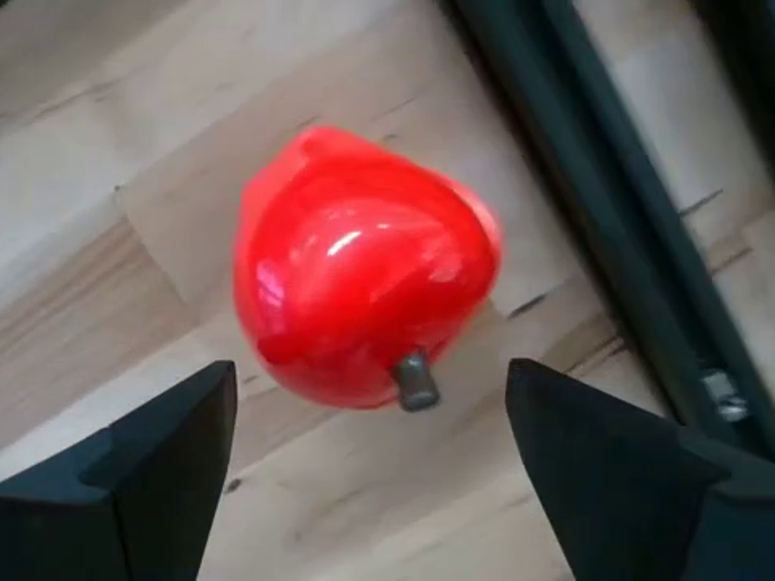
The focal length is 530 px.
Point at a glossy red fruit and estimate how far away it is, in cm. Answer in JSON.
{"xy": [370, 236], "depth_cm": 10.0}
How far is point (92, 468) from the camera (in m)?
0.062
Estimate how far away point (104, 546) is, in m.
0.056
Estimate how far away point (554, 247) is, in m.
0.147
